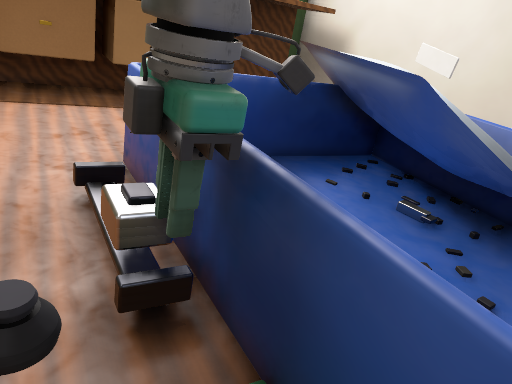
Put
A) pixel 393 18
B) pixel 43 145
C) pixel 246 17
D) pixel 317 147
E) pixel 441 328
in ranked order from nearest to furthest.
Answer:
1. pixel 441 328
2. pixel 246 17
3. pixel 43 145
4. pixel 317 147
5. pixel 393 18

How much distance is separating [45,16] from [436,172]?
1245 millimetres

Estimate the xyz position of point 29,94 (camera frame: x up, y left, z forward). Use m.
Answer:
(0.330, 0.766, 1.379)

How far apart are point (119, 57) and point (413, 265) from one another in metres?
1.462

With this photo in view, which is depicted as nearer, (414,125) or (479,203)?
(414,125)

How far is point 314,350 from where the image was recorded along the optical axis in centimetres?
26.6

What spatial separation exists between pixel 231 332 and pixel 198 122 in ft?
0.669

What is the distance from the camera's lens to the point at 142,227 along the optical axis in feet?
1.222

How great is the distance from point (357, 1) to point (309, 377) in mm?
1776

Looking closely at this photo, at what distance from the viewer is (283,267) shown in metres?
0.292

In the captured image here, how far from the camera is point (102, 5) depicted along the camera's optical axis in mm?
1530

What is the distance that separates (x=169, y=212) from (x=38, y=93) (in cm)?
132.2

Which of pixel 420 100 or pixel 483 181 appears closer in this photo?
pixel 420 100

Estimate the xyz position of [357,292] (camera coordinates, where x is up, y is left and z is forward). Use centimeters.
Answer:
(-5.7, -5.7, 22.9)

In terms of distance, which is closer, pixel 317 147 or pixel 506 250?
pixel 506 250

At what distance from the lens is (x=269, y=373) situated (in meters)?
0.316

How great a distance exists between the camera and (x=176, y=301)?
14.57 inches

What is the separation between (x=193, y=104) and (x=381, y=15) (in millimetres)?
1604

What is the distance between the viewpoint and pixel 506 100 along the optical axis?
48.55 inches

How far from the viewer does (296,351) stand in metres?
0.284

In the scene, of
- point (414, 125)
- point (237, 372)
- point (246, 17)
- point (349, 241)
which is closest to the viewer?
point (349, 241)

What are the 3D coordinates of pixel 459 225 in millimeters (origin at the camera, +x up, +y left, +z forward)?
(-55, -337, 675)

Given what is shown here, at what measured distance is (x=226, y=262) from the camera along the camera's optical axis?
1.220 feet
